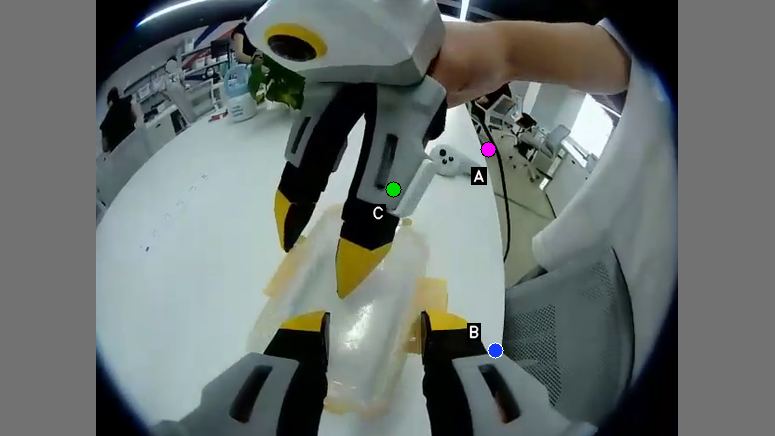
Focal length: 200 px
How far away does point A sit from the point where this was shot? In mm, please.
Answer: 2308
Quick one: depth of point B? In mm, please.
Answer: 177
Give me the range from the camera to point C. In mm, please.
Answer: 90
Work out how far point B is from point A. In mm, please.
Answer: 2700
